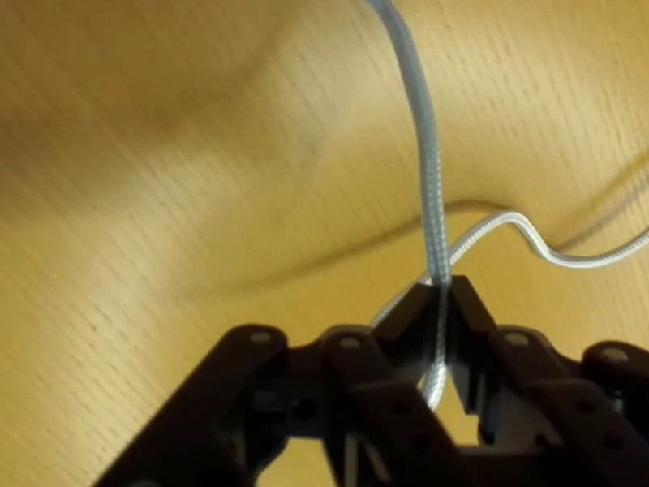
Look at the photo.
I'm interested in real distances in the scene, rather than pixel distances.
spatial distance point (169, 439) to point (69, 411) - 7.0 inches
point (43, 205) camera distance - 8.4 inches
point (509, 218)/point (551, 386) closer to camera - Point (551, 386)
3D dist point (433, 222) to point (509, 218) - 5.0 inches
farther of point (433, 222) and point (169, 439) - Point (433, 222)
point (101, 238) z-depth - 8.8 inches
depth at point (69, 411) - 9.9 inches
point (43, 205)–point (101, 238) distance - 0.9 inches
